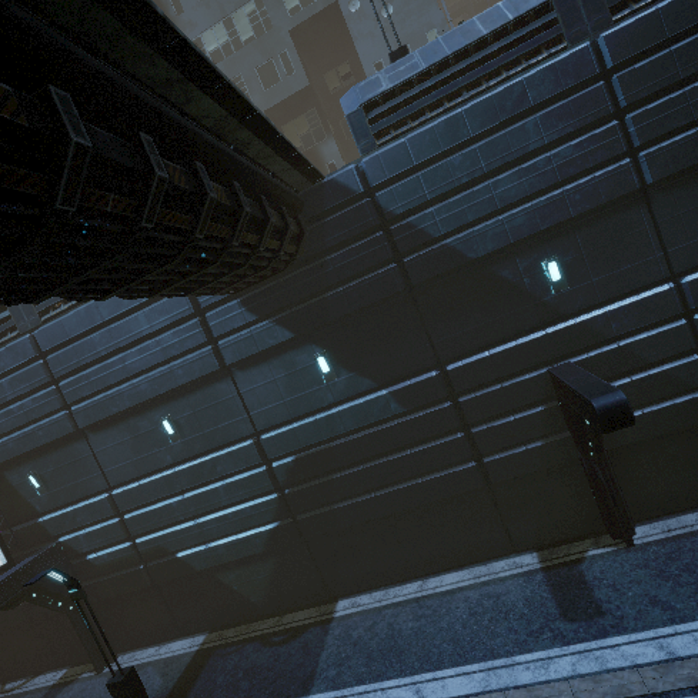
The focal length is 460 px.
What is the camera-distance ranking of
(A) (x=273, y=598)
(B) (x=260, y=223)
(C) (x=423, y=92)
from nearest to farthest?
(B) (x=260, y=223), (C) (x=423, y=92), (A) (x=273, y=598)

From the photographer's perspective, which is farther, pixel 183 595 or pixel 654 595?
pixel 183 595

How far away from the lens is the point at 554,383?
12137mm

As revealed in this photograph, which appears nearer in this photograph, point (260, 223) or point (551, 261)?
point (260, 223)

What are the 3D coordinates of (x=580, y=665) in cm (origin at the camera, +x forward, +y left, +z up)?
(900, -463, -639)

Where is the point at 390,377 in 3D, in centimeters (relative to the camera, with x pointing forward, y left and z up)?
(1319, -117, -87)

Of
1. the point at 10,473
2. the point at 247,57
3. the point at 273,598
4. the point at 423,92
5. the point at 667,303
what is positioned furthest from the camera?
the point at 247,57

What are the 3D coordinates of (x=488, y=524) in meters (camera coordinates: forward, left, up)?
(13.25, -4.07, -5.18)

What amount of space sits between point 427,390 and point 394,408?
3.53 ft

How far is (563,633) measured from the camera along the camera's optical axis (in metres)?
9.91

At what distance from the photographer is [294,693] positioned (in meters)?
11.1

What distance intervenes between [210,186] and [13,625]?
20006 mm

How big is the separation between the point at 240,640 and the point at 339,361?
31.8ft

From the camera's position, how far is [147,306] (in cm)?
1425

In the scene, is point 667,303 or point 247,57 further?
point 247,57

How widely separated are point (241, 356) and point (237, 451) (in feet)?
10.1

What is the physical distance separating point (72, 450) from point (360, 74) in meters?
27.3

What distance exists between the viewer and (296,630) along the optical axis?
13656 mm

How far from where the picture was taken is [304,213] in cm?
1280

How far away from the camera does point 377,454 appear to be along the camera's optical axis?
13368 mm

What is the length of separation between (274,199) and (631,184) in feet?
27.8

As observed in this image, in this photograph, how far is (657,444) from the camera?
12.2 m

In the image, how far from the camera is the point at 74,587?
33.4 feet
